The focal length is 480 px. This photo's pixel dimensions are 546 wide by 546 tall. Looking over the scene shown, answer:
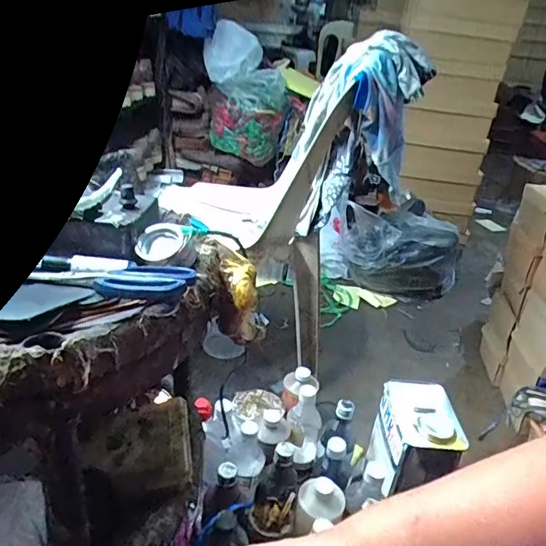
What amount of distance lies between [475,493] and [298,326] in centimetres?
78.0

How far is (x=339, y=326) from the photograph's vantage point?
1.412 meters

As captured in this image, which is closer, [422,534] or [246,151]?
[422,534]

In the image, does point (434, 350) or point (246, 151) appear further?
point (246, 151)

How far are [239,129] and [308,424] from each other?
112.4 cm

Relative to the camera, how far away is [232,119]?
5.530ft

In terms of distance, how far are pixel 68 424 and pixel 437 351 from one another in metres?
1.186

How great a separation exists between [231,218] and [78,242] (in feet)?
2.291

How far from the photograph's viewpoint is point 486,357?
4.154 feet

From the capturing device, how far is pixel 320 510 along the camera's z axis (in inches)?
29.01

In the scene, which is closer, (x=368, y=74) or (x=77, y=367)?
(x=77, y=367)

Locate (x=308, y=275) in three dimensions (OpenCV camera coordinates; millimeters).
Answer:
(77, 5, 1043)

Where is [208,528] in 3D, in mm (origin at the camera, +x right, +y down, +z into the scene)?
(-90, 359, 678)

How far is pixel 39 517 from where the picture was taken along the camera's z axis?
0.448 meters

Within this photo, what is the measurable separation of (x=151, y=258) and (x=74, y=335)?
137mm

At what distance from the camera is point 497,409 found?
1187mm

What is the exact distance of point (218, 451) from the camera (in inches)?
31.99

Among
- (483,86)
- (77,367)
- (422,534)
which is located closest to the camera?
(422,534)

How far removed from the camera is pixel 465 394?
4.055ft

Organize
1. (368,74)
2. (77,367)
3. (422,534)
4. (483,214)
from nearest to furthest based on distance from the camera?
(422,534) < (77,367) < (368,74) < (483,214)

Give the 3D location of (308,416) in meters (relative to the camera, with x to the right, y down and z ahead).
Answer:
(0.068, 0.277, 0.931)

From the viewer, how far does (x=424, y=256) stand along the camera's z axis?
5.119 ft

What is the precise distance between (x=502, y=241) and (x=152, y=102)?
151.3cm
